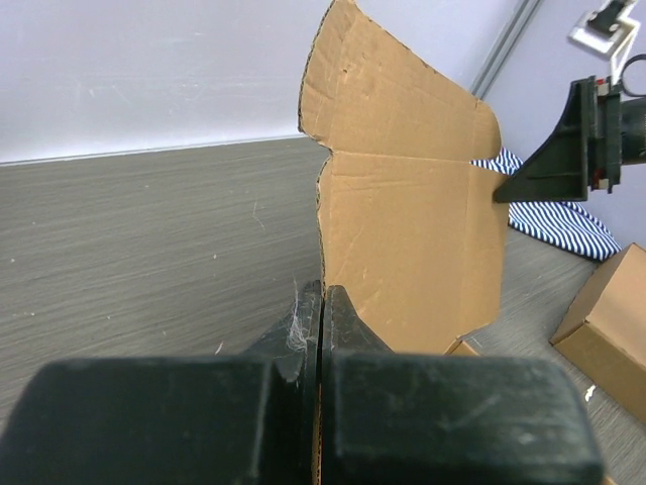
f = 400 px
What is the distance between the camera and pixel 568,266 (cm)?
64.9 cm.

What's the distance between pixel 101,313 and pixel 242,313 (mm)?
139 mm.

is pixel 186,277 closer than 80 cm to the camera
Yes.

